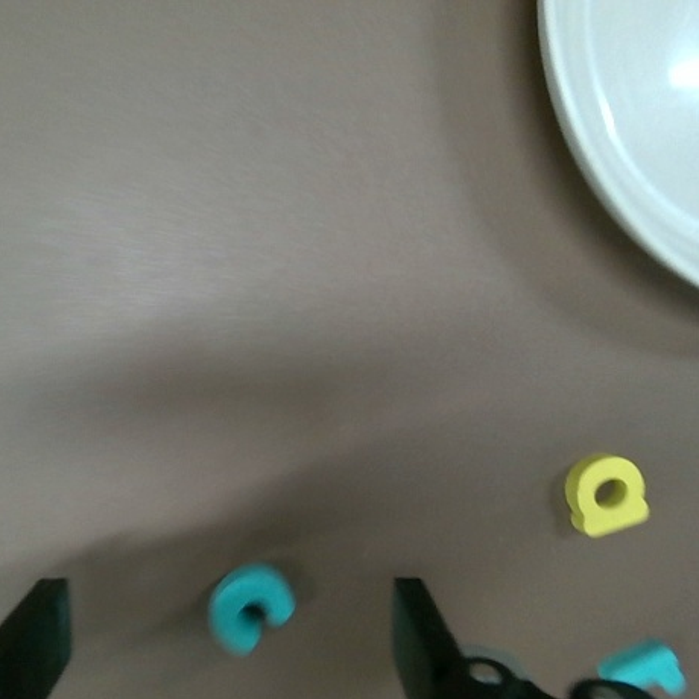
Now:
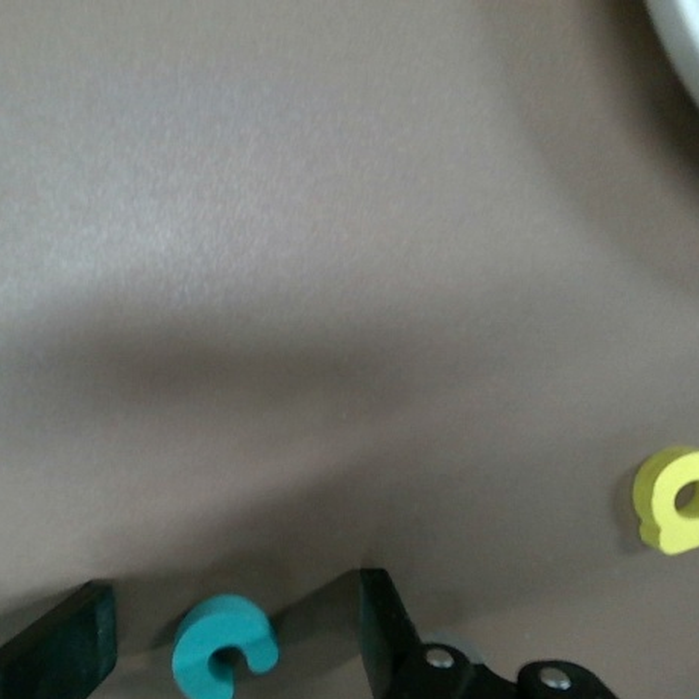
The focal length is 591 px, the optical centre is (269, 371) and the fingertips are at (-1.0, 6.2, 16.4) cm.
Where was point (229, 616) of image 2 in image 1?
[256, 580]
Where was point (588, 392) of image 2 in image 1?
[529, 411]
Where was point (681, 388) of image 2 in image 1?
[599, 409]
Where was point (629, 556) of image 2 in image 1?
[563, 539]
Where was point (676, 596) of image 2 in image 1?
[600, 570]
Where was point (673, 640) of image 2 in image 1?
[599, 604]
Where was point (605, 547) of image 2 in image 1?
[544, 531]
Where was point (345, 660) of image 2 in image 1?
[350, 611]
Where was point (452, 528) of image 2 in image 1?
[425, 514]
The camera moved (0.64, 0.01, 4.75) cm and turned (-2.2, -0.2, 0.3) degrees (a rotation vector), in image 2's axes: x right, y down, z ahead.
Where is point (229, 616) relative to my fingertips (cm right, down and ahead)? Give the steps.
Same point in image 1: (256, 580)
Lens distortion: small
Without the rotation = (256, 580) rotated by (2.2, 0.2, -0.3) degrees = (259, 555)
Parallax in y = 555 − 616 = -61 px
Pixels from centre = 555 − 371 = 184 px
Depth = (focal length × move down − pixels from centre × move ahead) / parallax = (591 × 0.01 − 184 × 4.75) / (-61) = (5.91 − 874) / (-61) = -868.09 / (-61) = 14.2 cm
Right of the camera = (x − centre x) × depth / focal length = (229 − 269) × 14.2 / 591 = -1.0 cm
Down from the camera = (y − centre y) × depth / focal length = (616 − 371) × 14.2 / 591 = 5.9 cm
From the fingertips = (right, down, depth) − fingertips = (-1.0, 5.9, 14.2) − (-1.0, 6.2, 16.4) = (0.0, -0.3, -2.2) cm
Between the fingers? yes
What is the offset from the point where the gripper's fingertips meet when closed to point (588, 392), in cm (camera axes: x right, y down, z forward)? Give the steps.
Same point in image 1: (529, 411)
Lens distortion: small
Without the rotation = (529, 411) rotated by (2.2, 0.2, -0.3) degrees = (531, 387)
Parallax in x = 531 − 588 = -57 px
Pixels from centre = 531 − 269 = 262 px
Depth = (focal length × move right − pixels from centre × move ahead) / parallax = (591 × 0.64 − 262 × 4.75) / (-57) = (378.24 − 1244.5) / (-57) = -866.26 / (-57) = 15.2 cm
Right of the camera = (x − centre x) × depth / focal length = (588 − 269) × 15.2 / 591 = 8.2 cm
Down from the camera = (y − centre y) × depth / focal length = (392 − 371) × 15.2 / 591 = 0.5 cm
From the fingertips = (right, down, depth) − fingertips = (8.2, 0.5, 15.2) − (-1.0, 6.2, 16.4) = (9.2, -5.7, -1.2) cm
Between the fingers? no
